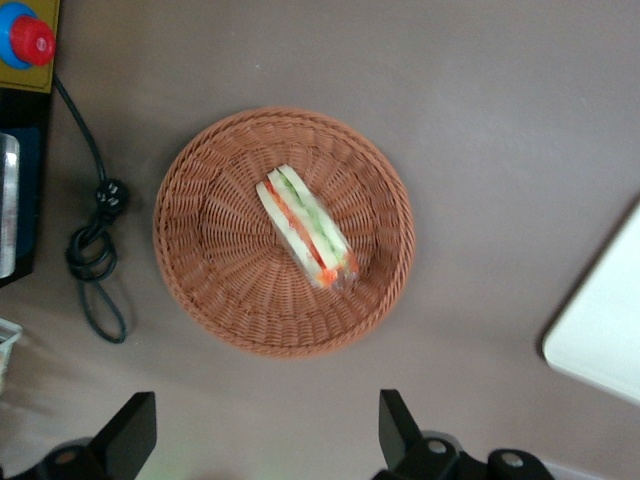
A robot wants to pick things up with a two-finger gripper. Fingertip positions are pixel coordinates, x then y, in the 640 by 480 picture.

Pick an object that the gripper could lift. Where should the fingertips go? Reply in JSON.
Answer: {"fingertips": [[80, 214], [125, 232]]}

